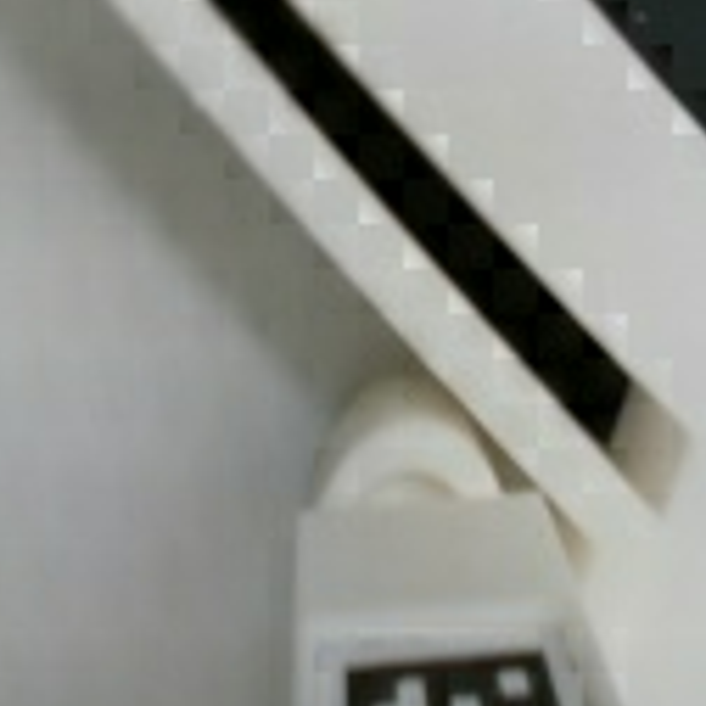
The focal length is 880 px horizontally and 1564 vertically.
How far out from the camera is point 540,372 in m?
0.142

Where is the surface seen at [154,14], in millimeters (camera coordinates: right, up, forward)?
(-25, 24, 115)

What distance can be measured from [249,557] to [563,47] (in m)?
0.069

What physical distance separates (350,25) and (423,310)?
0.90 inches

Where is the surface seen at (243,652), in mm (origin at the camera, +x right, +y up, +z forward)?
(-18, -28, 148)

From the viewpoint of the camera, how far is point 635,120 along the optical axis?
0.374 feet

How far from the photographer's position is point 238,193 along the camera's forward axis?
142mm

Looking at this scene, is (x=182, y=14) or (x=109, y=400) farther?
(x=109, y=400)

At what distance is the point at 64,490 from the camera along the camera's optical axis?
0.146 meters

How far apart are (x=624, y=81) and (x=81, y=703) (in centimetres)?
10.2

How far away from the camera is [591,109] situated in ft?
0.374

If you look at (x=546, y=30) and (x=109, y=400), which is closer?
(x=546, y=30)

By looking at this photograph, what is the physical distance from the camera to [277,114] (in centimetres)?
11.5

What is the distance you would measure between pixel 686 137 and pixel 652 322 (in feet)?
0.047

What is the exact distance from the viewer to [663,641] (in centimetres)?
11.9

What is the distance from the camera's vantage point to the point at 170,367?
14.5cm

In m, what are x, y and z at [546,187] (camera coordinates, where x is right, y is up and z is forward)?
(0.025, 0.012, 0.115)

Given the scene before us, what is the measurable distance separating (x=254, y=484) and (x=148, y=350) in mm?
21

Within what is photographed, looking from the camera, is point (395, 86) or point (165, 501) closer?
point (395, 86)

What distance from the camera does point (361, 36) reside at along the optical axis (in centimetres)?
11.4

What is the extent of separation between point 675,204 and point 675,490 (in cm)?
2.2
